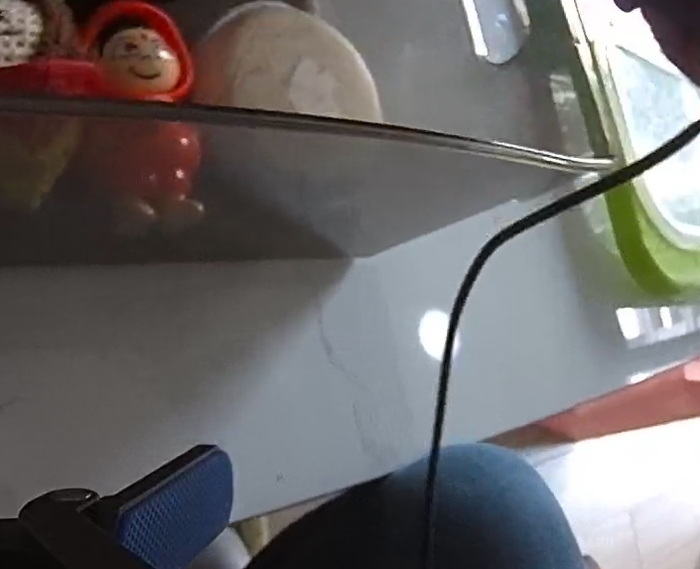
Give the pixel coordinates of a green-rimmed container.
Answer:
(672, 211)

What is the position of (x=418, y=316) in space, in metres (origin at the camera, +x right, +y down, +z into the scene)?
(0.034, 0.016, 0.374)

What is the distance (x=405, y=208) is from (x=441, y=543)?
0.144 meters

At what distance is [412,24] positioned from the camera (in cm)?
43.4

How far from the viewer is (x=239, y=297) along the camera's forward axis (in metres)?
0.316

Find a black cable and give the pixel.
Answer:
(454, 330)

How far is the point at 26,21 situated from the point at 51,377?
124 millimetres

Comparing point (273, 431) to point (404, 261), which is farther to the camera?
point (404, 261)

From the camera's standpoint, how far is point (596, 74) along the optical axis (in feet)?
1.729

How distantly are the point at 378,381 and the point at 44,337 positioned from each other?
6.20 inches

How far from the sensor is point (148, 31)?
0.256 metres

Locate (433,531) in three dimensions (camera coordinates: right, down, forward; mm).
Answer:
(34, 108, 311)

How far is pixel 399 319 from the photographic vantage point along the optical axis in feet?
1.205

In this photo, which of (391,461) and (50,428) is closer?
(50,428)

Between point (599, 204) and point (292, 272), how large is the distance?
0.884 ft

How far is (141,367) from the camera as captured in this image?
280mm

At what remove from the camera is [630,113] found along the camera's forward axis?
531 millimetres

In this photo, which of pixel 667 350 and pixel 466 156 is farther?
pixel 667 350

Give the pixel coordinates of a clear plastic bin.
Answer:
(166, 131)

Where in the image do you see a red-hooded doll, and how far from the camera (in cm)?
(136, 62), 24.9 cm

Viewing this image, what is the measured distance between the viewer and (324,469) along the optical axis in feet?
1.041
